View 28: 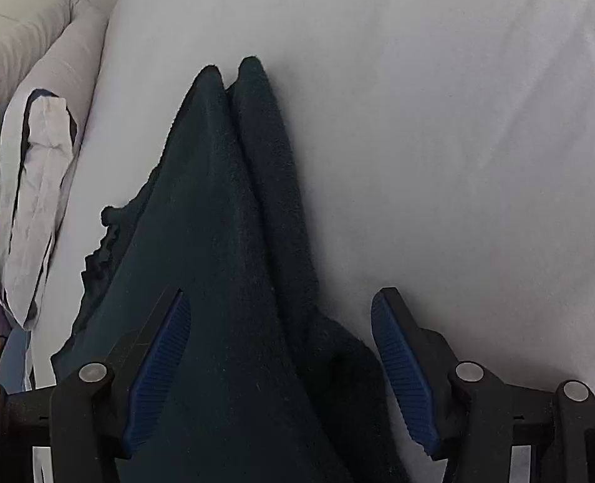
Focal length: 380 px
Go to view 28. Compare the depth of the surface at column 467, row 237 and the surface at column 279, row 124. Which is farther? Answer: The surface at column 279, row 124
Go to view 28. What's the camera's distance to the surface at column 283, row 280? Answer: 0.149 meters
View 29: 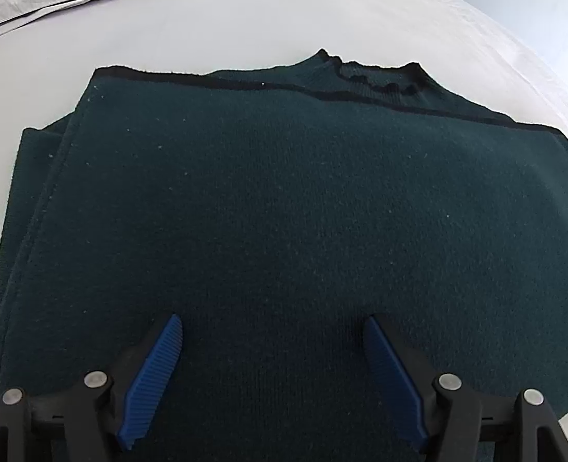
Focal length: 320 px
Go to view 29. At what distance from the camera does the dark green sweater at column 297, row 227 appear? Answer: 0.150 meters
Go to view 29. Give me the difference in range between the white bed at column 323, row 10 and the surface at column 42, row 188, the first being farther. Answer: 0.195 meters
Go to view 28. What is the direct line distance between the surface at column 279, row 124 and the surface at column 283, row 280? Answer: 0.076 meters
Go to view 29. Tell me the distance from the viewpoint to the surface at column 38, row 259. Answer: 0.123 meters
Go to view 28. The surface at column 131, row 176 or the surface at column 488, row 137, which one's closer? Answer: The surface at column 488, row 137
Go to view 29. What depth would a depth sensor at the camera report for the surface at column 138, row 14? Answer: 0.289 meters
